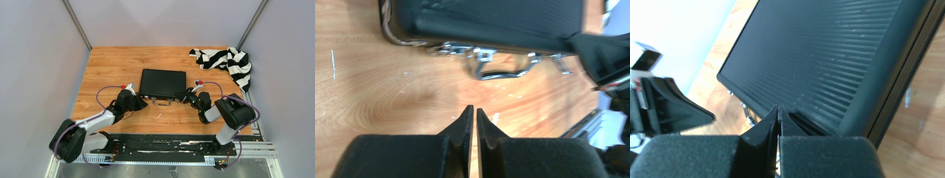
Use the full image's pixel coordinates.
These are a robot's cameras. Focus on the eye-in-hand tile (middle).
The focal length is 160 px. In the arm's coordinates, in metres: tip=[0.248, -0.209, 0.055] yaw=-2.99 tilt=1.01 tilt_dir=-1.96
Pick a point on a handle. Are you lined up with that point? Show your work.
Handle: at (500, 73)
Where the gripper would land, going straight down: (447, 103)
Offset right in the picture: about 0.086 m
Offset up in the picture: about 0.038 m
Picture right, in the arm's axes = (cos(yaw), sin(yaw)) = (cos(-2.99), sin(-2.99)) = (-0.989, -0.151)
Picture up, in the arm's axes = (-sin(yaw), cos(yaw)) = (0.151, -0.989)
Move = offset right * picture right + offset up * picture up = 0.086 * (-0.989, -0.151) + 0.038 * (0.151, -0.989) = (-0.079, -0.051) m
Goal = tip + move = (0.248, -0.209) + (-0.079, -0.051) = (0.169, -0.260) m
Length of the move = sqrt((-0.079)^2 + (-0.051)^2) = 0.094 m
Lined up (within 0.02 m)? 0.094 >= 0.02, so no
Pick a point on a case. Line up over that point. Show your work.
Case: at (493, 22)
Where the gripper would land, going straight down: (447, 103)
Offset right in the picture: about 0.009 m
Offset up in the picture: about 0.080 m
Picture right, in the arm's axes = (cos(yaw), sin(yaw)) = (cos(-2.99), sin(-2.99)) = (-0.989, -0.151)
Picture up, in the arm's axes = (-sin(yaw), cos(yaw)) = (0.151, -0.989)
Move = offset right * picture right + offset up * picture up = 0.009 * (-0.989, -0.151) + 0.080 * (0.151, -0.989) = (0.003, -0.080) m
Goal = tip + move = (0.248, -0.209) + (0.003, -0.080) = (0.251, -0.289) m
Length of the move = sqrt(0.003^2 + (-0.080)^2) = 0.080 m
Lined up before moving (within 0.02 m)? 0.080 >= 0.02, so no
